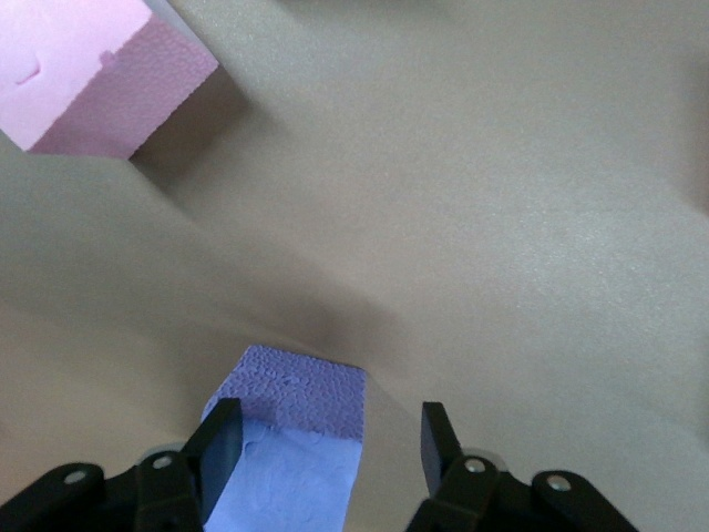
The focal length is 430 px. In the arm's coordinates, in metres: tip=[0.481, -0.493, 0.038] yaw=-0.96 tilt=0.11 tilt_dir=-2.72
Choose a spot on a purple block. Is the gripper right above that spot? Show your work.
Purple block: pixel (291, 442)
Spot straight below the gripper: (331, 433)
Error right in the picture ≈ -0.013 m
Error up in the picture ≈ 0.006 m (as if seen from straight overhead; perspective puts the point's pixel below the landing spot)
Picture right, in the arm's axes = (cos(yaw), sin(yaw)) = (cos(-0.96), sin(-0.96)) = (0.574, -0.819)
Picture up, in the arm's axes = (-sin(yaw), cos(yaw)) = (0.819, 0.574)
Move = error right · picture right + error up · picture up = -0.013 · (0.574, -0.819) + 0.006 · (0.819, 0.574) = (-0.003, 0.014) m
Goal = tip + move = (0.481, -0.493) + (-0.003, 0.014) = (0.478, -0.479) m
Distance to move = √((-0.003)² + 0.014²) = 0.014 m
Lined up (within 0.02 m)? 0.014 < 0.02, so yes
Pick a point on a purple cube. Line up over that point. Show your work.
Purple cube: pixel (294, 416)
Spot straight below the gripper: (331, 433)
Error right in the picture ≈ -0.013 m
Error up in the picture ≈ 0.011 m
Picture right, in the arm's axes = (cos(yaw), sin(yaw)) = (cos(-0.96), sin(-0.96)) = (0.574, -0.819)
Picture up, in the arm's axes = (-sin(yaw), cos(yaw)) = (0.819, 0.574)
Move = error right · picture right + error up · picture up = -0.013 · (0.574, -0.819) + 0.011 · (0.819, 0.574) = (0.002, 0.017) m
Goal = tip + move = (0.481, -0.493) + (0.002, 0.017) = (0.483, -0.476) m
Distance to move = √(0.002² + 0.017²) = 0.017 m
Lined up before moving (within 0.02 m)? 0.017 < 0.02, so yes
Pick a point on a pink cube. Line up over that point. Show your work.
Pink cube: pixel (95, 73)
Spot straight below the gripper: (331, 433)
Error right in the picture ≈ -0.065 m
Error up in the picture ≈ 0.127 m
Picture right, in the arm's axes = (cos(yaw), sin(yaw)) = (cos(-0.96), sin(-0.96)) = (0.574, -0.819)
Picture up, in the arm's axes = (-sin(yaw), cos(yaw)) = (0.819, 0.574)
Move = error right · picture right + error up · picture up = -0.065 · (0.574, -0.819) + 0.127 · (0.819, 0.574) = (0.067, 0.126) m
Goal = tip + move = (0.481, -0.493) + (0.067, 0.126) = (0.548, -0.367) m
Distance to move = √(0.067² + 0.126²) = 0.143 m
Lined up before moving (within 0.02 m)? 0.143 ≥ 0.02, so no
